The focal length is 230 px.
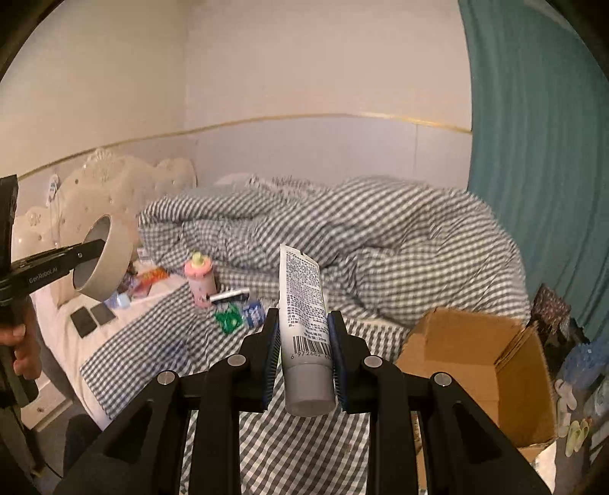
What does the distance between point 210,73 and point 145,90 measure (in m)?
0.521

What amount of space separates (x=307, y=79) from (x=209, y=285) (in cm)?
129.0

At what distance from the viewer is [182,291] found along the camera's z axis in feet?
2.281

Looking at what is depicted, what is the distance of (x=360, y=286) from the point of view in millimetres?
576

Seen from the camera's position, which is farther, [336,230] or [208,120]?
[208,120]

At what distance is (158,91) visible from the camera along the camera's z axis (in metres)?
1.220

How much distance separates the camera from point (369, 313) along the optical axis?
1.934 ft

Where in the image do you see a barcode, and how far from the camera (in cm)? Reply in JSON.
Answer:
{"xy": [311, 346], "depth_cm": 9.8}

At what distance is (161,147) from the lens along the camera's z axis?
4.709 feet

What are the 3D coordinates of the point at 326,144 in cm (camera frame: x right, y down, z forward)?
(13.0, -66.1, 128.5)

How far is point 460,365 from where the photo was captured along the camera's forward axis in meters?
0.406

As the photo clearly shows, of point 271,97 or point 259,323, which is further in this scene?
point 271,97

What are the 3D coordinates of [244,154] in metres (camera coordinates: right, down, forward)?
(-0.421, -0.705, 1.508)

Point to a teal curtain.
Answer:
(541, 171)

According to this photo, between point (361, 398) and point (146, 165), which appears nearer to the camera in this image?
point (361, 398)

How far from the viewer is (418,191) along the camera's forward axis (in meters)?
0.523

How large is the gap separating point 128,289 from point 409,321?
2.953 feet

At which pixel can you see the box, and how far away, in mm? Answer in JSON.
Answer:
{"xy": [472, 358], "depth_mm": 393}

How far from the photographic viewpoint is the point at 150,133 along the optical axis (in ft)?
4.329

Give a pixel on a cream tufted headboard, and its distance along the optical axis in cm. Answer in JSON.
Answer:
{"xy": [114, 190], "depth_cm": 107.8}

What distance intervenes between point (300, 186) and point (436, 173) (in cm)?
78.2

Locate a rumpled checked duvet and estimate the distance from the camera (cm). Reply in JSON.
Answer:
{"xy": [343, 236], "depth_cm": 54.4}
